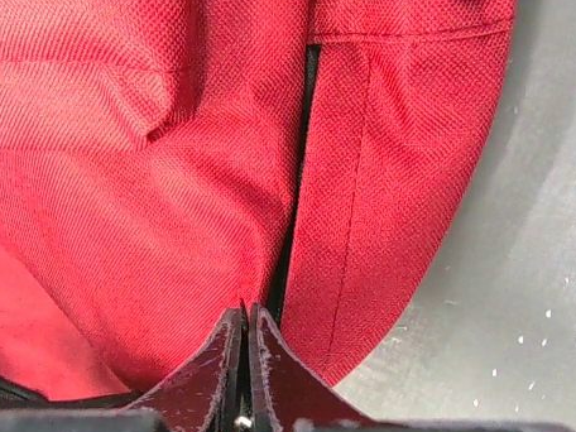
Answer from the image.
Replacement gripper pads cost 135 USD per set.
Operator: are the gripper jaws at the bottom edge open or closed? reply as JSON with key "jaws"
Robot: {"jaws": "closed"}
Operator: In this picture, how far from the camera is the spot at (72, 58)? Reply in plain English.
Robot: From where the picture was taken, the spot at (72, 58) is about 13.9 centimetres away.
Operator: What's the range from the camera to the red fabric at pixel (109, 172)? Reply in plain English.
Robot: The red fabric at pixel (109, 172) is at a depth of 17.6 centimetres.
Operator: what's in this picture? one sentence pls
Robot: A close-up of a red woven fabric item with stitched seams and a black strip, lying on a grey surface with gripper jaws at the bottom edge.
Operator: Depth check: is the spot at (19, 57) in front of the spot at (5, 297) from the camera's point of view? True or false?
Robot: True.
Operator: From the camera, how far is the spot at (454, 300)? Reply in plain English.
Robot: The camera is separated from the spot at (454, 300) by 18.0 centimetres.
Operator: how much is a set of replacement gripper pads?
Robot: A set of replacement gripper pads costs 135 USD.
